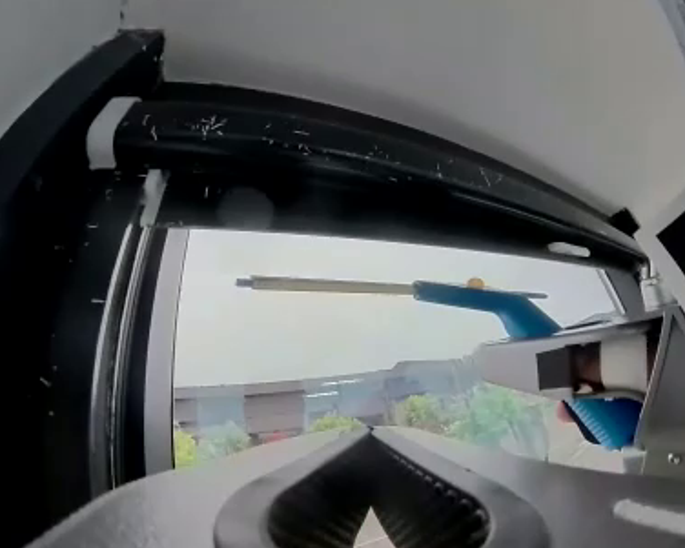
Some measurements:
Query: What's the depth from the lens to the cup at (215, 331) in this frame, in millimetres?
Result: Cup not found
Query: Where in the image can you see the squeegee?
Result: (483, 297)
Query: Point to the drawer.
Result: Not in this picture
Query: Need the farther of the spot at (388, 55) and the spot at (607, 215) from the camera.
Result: The spot at (607, 215)
